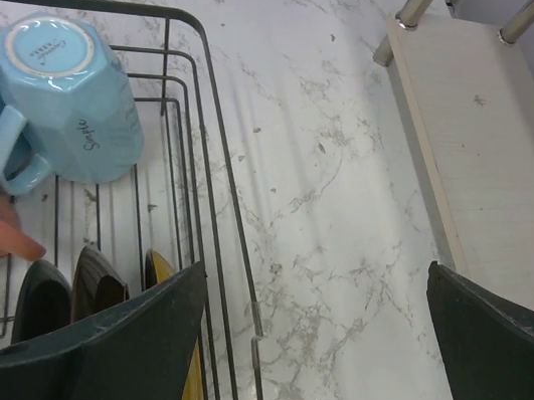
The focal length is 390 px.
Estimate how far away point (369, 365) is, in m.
0.370
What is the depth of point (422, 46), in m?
0.465
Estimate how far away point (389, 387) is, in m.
0.368
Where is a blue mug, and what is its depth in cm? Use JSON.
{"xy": [70, 94], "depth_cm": 23.9}
